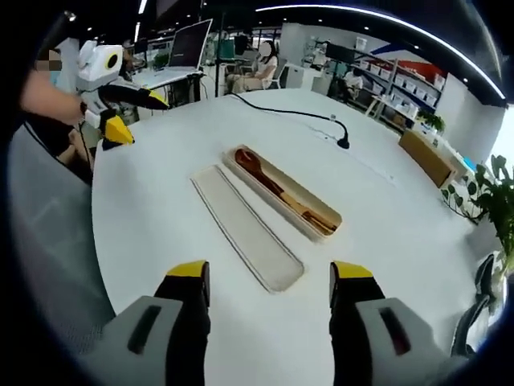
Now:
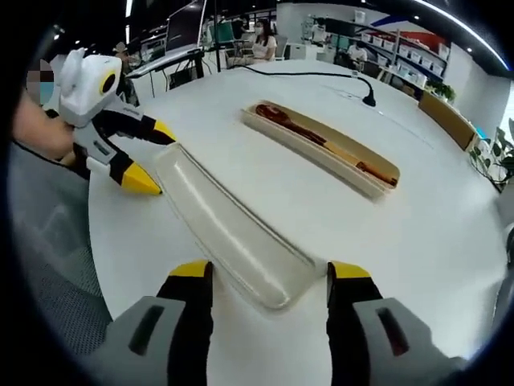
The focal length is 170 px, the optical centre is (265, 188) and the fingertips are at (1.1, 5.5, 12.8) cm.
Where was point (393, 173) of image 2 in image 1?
[336, 220]
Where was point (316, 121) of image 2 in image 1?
[280, 171]
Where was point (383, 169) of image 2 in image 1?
[327, 216]
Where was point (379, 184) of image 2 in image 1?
[318, 231]
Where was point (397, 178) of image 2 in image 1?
[337, 225]
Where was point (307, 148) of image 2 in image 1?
[267, 196]
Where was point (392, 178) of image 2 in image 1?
[333, 225]
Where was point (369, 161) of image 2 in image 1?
[316, 209]
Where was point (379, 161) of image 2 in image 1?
[325, 209]
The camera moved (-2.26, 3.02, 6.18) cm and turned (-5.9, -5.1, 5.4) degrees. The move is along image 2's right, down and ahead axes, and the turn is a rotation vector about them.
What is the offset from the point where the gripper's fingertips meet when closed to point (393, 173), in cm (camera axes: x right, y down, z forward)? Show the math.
In image 1: (336, 220)
Lens distortion: too large to triangulate
Estimated depth: about 15.2 cm
Right of the camera: about 14.5 cm
Down from the camera: about -1.7 cm
From the fingertips = (right, down, depth) - fingertips = (14.5, -1.7, 15.2) - (1.1, 5.5, 12.8) = (13.4, -7.2, 2.4) cm
Would the fingertips close on that exact spot? no
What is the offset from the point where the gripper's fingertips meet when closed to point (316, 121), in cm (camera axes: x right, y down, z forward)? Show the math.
In image 1: (280, 171)
Lens distortion: too large to triangulate
Estimated depth: about 20.9 cm
Right of the camera: about 6.7 cm
Down from the camera: about -8.9 cm
From the fingertips = (right, down, depth) - fingertips = (6.7, -8.9, 20.9) - (1.1, 5.5, 12.8) = (5.6, -14.4, 8.1) cm
Would the fingertips close on that exact spot? no
